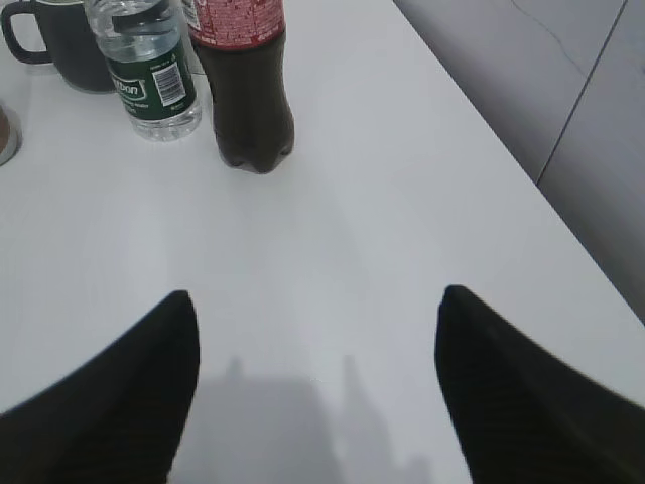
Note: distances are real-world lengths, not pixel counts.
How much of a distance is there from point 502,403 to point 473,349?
1.4cm

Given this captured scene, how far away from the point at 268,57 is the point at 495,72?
0.727ft

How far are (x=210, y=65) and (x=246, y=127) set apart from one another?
0.049 metres

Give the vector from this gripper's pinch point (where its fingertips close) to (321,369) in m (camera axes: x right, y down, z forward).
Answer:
(0.000, 0.056, 0.156)

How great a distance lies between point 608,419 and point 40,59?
48.4 centimetres

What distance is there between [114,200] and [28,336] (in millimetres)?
105

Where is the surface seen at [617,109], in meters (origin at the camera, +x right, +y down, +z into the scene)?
(0.187, -0.073, 0.319)

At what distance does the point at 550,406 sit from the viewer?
0.234ft

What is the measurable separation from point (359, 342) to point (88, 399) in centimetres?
22.3

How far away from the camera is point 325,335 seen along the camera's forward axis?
28.9cm

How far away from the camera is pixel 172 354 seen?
0.335 feet

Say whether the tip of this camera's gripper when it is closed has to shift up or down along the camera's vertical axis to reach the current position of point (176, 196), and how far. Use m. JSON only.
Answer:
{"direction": "up", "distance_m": 0.045}

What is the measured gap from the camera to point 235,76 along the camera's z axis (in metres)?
0.301

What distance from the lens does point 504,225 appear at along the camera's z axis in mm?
337

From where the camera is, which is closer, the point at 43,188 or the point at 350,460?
the point at 350,460

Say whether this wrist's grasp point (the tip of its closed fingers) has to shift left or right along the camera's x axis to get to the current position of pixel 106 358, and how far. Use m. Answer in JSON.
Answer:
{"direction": "left", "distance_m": 0.037}

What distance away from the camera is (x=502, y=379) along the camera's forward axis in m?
0.084

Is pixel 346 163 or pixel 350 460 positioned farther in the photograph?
pixel 346 163

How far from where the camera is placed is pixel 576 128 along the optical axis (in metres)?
0.357

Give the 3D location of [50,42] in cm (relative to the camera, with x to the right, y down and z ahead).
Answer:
(-21.5, -14.2, 39.2)

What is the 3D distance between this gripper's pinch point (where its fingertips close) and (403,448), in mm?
164

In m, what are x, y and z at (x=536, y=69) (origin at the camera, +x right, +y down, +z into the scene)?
(0.160, -0.117, 0.377)

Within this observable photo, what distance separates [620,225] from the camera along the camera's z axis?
34.4 centimetres

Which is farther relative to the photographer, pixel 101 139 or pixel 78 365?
pixel 101 139

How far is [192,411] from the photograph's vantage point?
0.868 feet
